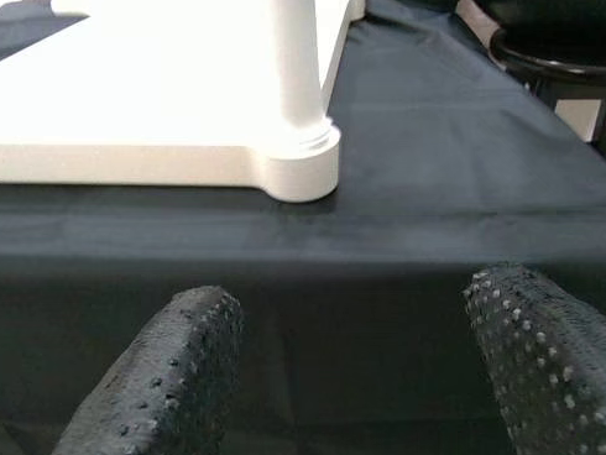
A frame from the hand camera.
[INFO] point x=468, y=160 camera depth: 37.2 cm
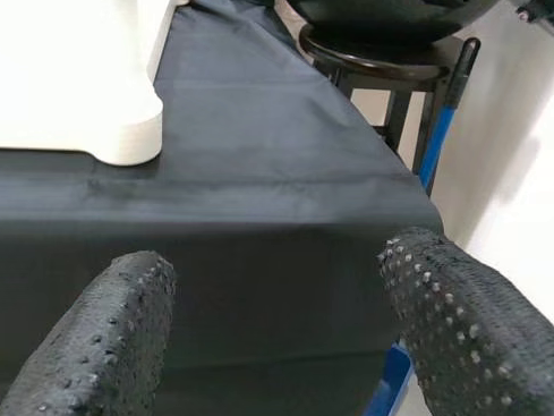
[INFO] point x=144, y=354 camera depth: 7.5 cm
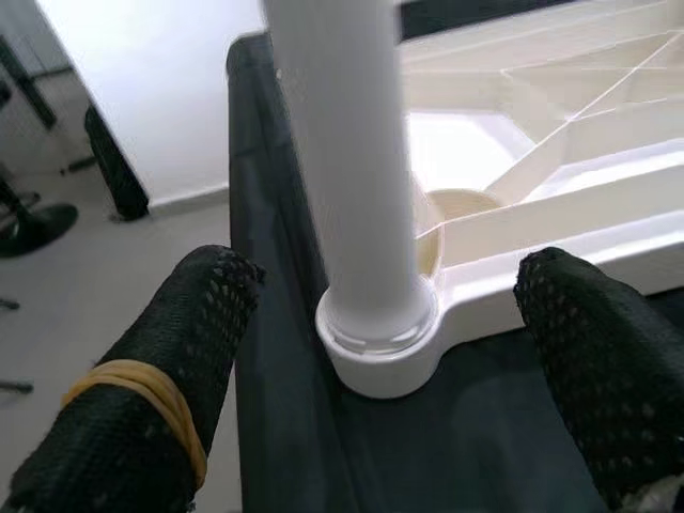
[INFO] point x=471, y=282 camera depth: 17.5 cm
